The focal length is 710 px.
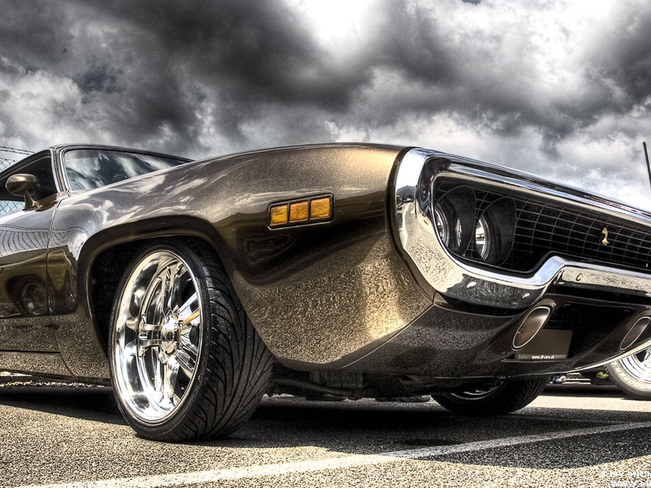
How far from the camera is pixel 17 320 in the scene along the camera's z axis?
131 inches

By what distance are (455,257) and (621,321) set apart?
102 cm

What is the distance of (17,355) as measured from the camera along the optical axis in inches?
135

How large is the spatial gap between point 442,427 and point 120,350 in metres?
1.43

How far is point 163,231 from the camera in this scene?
8.49 feet

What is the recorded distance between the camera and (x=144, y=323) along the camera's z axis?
277cm

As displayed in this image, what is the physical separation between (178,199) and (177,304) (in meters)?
0.42

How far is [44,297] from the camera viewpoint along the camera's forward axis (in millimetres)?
3104

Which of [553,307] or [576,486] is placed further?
[553,307]

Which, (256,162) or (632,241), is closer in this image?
(256,162)

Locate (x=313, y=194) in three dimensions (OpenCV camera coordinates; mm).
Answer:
(-38, -153, 2181)

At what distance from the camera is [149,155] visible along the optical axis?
13.1 feet

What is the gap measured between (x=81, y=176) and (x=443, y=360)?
2.15 metres

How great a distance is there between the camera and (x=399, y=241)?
1997 millimetres

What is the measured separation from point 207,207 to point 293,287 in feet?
1.47

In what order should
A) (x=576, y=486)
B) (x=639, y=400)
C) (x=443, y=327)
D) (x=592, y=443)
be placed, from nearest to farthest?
(x=576, y=486)
(x=443, y=327)
(x=592, y=443)
(x=639, y=400)

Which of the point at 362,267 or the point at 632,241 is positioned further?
the point at 632,241

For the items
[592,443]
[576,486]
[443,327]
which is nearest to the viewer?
[576,486]

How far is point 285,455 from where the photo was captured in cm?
226

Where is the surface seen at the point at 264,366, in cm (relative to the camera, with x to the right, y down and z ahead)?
(-21, 42, 243)

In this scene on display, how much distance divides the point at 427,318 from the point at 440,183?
405 mm

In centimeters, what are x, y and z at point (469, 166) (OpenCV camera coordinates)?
(44, -24, 222)

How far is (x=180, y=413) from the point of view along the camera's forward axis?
242 cm
